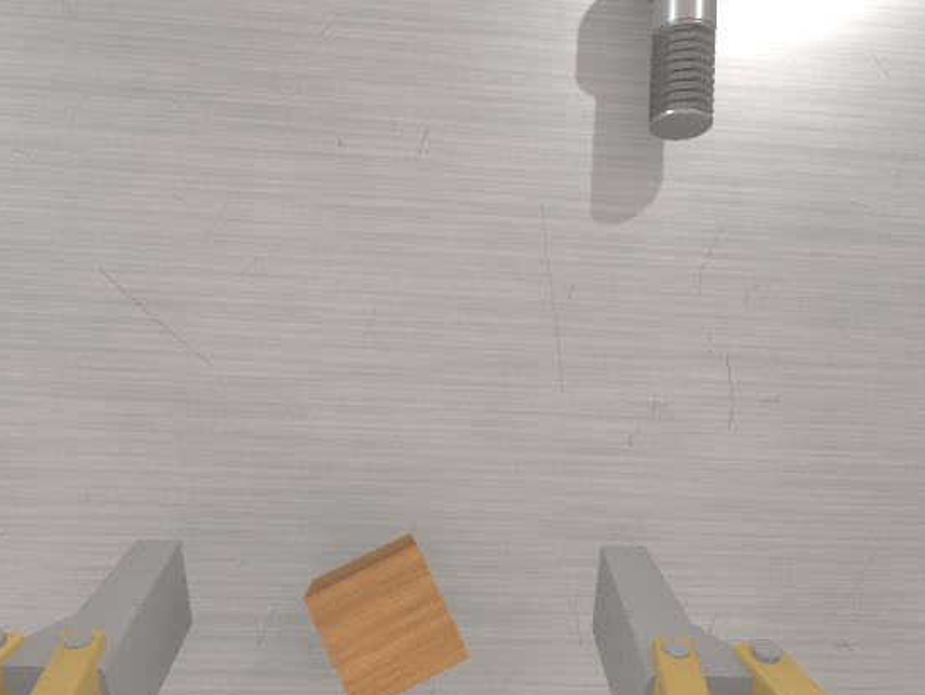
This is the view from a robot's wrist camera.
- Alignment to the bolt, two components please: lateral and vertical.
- right: 6.9 cm / up: 10.6 cm
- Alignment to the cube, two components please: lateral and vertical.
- left: 0.1 cm / down: 0.3 cm
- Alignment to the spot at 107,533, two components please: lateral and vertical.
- left: 6.9 cm / up: 0.2 cm
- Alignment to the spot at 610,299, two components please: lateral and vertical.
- right: 5.5 cm / up: 5.1 cm
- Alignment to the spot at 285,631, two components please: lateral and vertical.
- left: 2.7 cm / down: 2.1 cm
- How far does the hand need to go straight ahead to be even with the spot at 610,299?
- about 5.5 cm
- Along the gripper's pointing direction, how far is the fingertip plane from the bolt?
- about 6.4 cm
